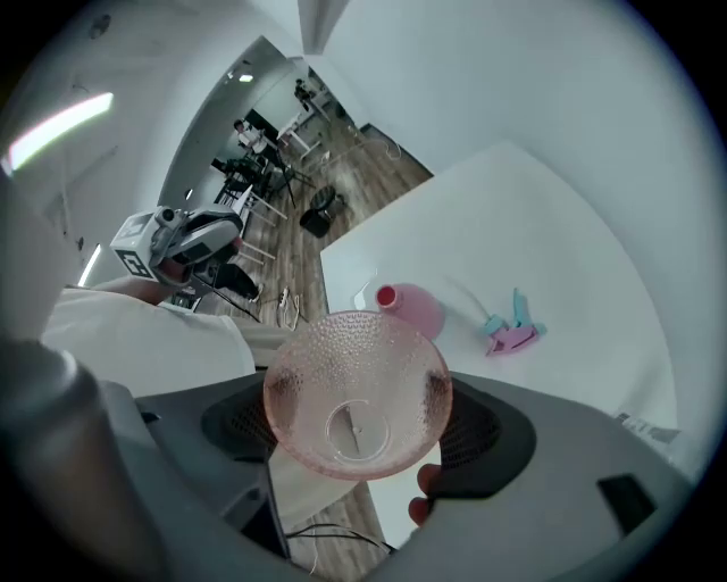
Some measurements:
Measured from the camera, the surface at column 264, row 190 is 295.4 centimeters away.
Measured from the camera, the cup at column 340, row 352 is 7.7 centimeters away.
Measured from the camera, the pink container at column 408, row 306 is 17.5 centimeters away.
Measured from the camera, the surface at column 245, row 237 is 360.8 centimeters away.
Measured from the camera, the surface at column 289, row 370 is 6.8 centimeters away.
